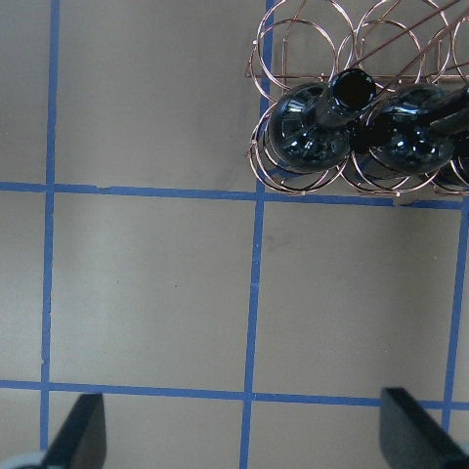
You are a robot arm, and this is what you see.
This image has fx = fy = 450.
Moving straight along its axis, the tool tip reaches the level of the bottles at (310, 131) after 18.9 cm.
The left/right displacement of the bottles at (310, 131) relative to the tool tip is 6.6 cm right.
